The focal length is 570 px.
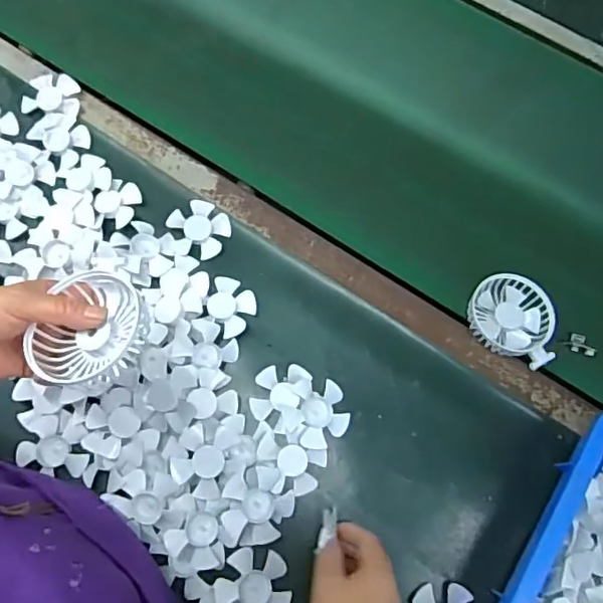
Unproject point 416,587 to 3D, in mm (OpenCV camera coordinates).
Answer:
(116, 289, 578)

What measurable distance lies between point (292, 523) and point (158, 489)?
14.1 centimetres

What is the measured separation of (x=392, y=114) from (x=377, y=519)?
1.672ft

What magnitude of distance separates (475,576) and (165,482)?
0.330 meters

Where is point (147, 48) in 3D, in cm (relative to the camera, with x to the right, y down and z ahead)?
(-21.4, -35.1, 79.5)

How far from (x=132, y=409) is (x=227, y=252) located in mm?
208

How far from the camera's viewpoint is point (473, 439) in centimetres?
61.7

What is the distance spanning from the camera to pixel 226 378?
62.5cm

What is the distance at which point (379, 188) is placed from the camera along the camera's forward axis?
728 millimetres

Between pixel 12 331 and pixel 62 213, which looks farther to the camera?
pixel 62 213

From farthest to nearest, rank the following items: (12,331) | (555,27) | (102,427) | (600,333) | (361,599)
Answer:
(555,27)
(600,333)
(102,427)
(361,599)
(12,331)

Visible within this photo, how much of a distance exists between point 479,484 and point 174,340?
36.0 centimetres

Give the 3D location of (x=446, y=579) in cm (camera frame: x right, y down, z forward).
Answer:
(14.7, 28.2, 58.0)

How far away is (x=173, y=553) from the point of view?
0.574m

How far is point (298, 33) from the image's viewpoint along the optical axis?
2.674 feet

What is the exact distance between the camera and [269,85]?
769 millimetres

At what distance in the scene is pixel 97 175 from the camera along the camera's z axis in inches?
27.44

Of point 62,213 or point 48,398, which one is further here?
point 62,213

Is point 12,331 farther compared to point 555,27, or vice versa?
point 555,27

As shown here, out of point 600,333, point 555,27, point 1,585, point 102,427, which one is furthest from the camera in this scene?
point 555,27

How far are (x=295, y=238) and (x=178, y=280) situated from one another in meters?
0.149

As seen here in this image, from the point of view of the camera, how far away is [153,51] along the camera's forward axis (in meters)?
0.791

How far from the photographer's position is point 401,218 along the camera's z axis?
71.8 centimetres
